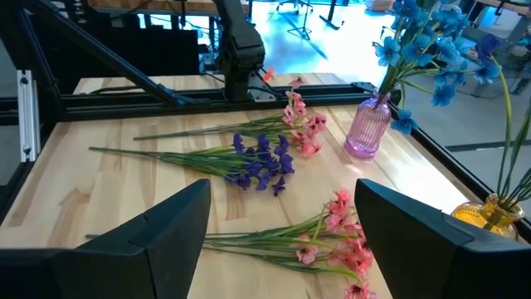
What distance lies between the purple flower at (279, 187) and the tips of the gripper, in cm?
32.8
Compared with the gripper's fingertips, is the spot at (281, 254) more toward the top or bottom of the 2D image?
bottom
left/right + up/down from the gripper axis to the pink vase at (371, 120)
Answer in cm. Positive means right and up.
18.1, -7.0
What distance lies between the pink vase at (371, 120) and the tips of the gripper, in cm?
41.9
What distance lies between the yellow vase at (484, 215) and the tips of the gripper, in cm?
31.3
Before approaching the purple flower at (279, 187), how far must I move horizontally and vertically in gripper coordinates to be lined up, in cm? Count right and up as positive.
1.3, -15.8
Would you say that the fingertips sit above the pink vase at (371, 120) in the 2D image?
no
